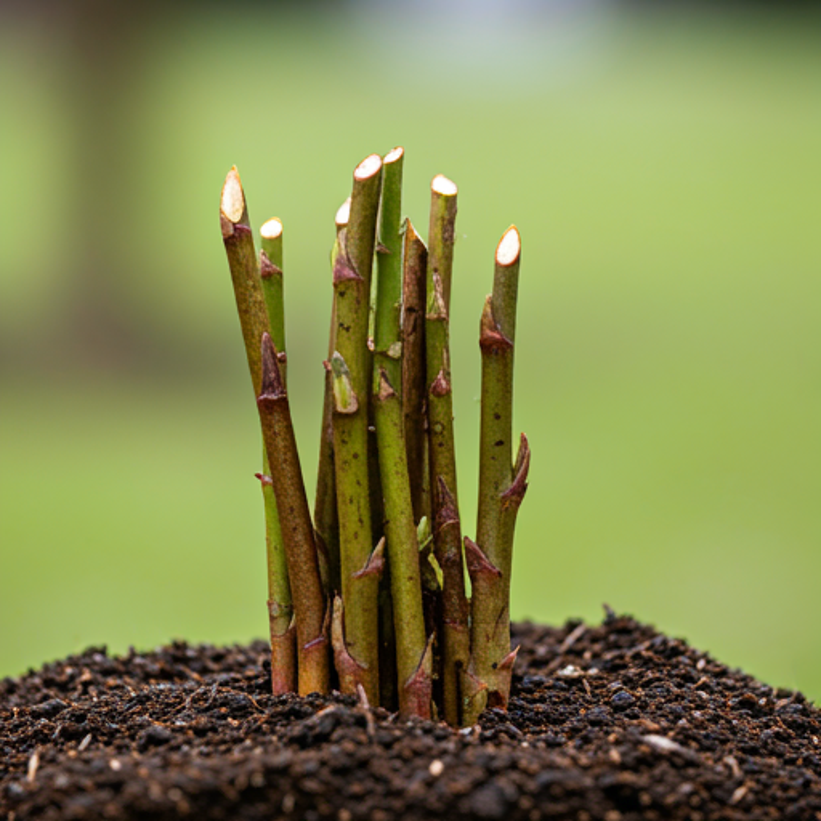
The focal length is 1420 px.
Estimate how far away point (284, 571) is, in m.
0.389
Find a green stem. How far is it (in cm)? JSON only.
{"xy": [444, 444], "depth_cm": 37.8}
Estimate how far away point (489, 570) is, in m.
0.375
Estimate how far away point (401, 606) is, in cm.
37.2
